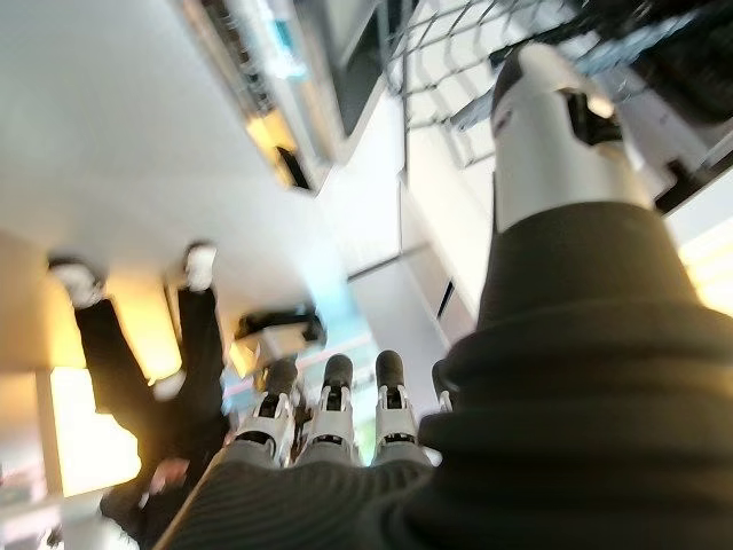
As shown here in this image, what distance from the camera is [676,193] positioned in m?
0.36

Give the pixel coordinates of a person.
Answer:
(183,430)

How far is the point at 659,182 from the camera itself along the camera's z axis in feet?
1.21
